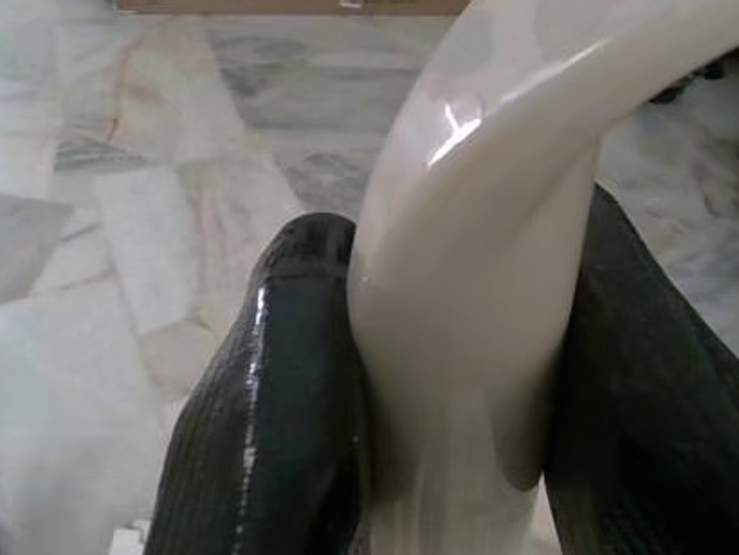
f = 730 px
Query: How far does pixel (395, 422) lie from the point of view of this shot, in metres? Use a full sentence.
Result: The camera sees pixel (395, 422) at a depth of 0.071 metres.
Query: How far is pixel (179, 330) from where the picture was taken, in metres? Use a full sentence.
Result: From where the picture was taken, pixel (179, 330) is about 0.957 metres away.
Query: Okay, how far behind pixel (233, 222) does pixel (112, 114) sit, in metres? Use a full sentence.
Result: Taking pixel (233, 222) as the reference, pixel (112, 114) is farther away by 0.168 metres.
